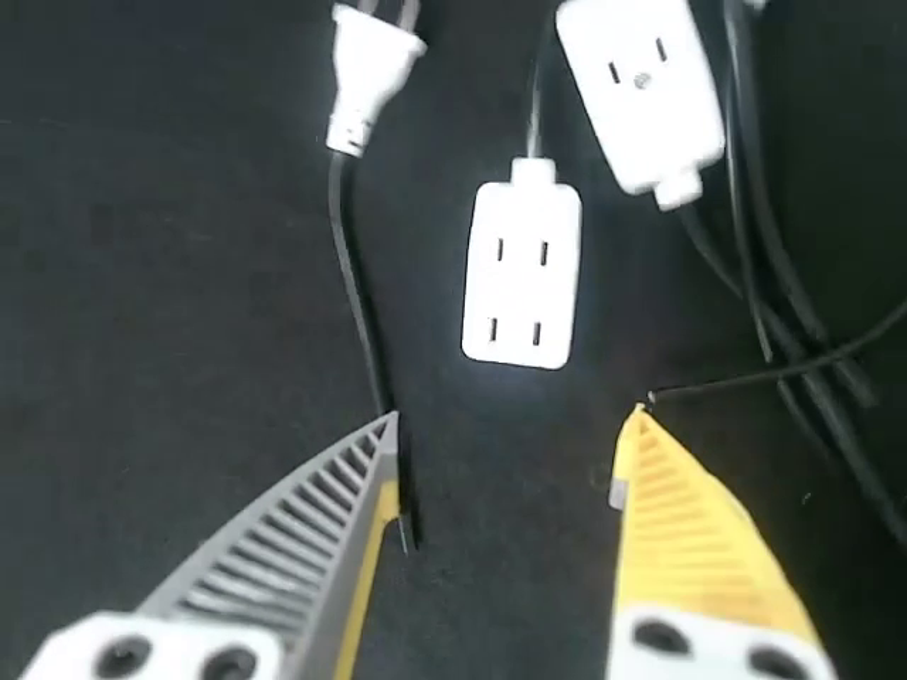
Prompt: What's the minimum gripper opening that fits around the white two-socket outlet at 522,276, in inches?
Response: roughly 1.2 inches

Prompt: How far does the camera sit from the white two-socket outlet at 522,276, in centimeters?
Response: 17.7 centimeters.

